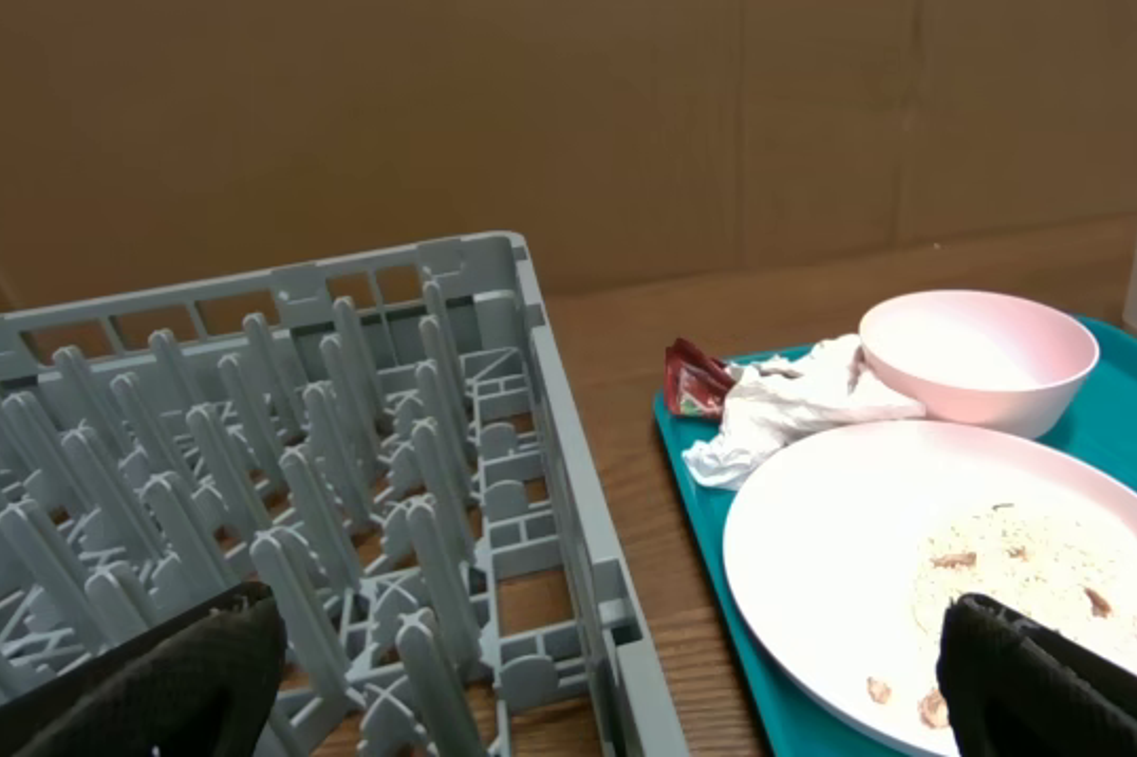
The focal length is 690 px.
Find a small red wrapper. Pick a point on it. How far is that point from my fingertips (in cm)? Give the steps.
Where the fingertips would meet: at (607, 622), depth ≈ 9.5 cm
Small red wrapper: at (700, 383), depth ≈ 40.8 cm
Forward = object depth - fingertip depth = 40.8 - 9.5 = 31.3 cm
Right of the fingertips ≈ 5.2 cm
Down from the fingertips ≈ -3.1 cm
Distance = √(forward² + right² + down²) = √(31.3² + 5.2² + (-3.1)²) = 31.9 cm
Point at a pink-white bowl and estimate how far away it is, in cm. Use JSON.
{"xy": [990, 356], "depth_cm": 41.0}
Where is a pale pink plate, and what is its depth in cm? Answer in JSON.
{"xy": [840, 504], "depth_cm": 33.3}
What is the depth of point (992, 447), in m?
0.34
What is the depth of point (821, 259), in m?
0.63
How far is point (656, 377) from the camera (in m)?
0.48
